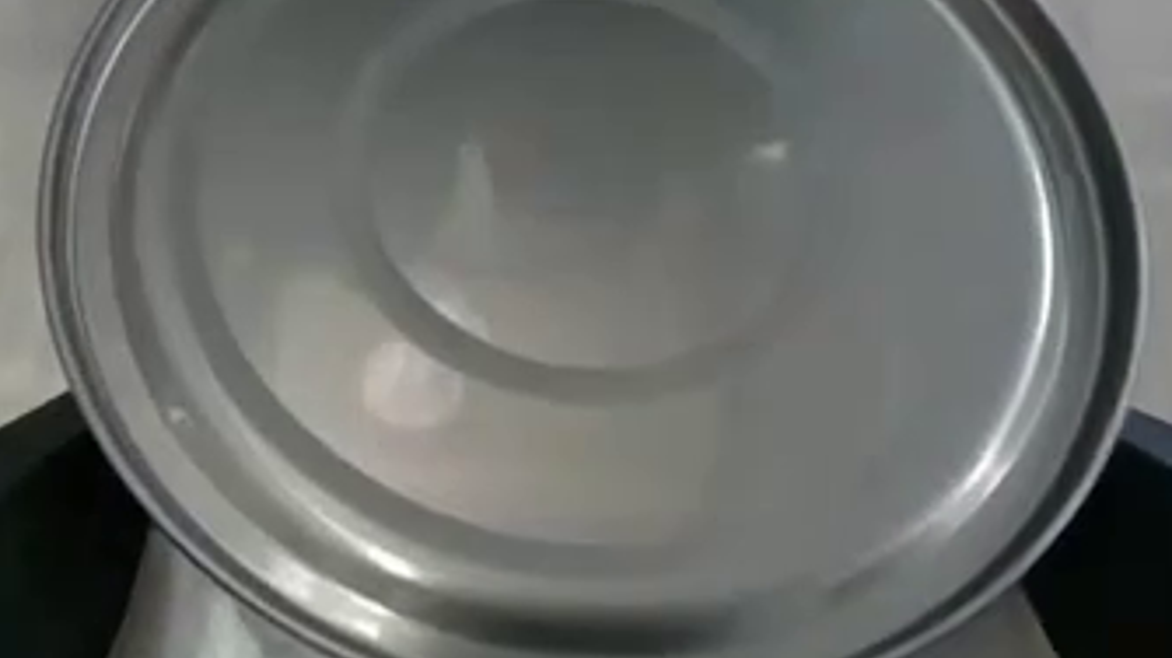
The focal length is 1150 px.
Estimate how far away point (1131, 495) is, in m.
0.086
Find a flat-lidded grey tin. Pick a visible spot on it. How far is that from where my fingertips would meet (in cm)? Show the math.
Where the fingertips would meet: at (606, 443), depth ≈ 10.9 cm
Flat-lidded grey tin: at (589, 225), depth ≈ 9.2 cm
Forward = object depth - fingertip depth = 9.2 - 10.9 = -1.7 cm
Right of the fingertips ≈ -0.3 cm
Down from the fingertips ≈ -2.0 cm
Straight-line distance = sqrt(forward^2 + right^2 + down^2) = sqrt((-1.7)^2 + (-0.3)^2 + (-2.0)^2) = 2.6 cm
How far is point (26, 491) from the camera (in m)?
0.081
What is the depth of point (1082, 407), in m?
0.081
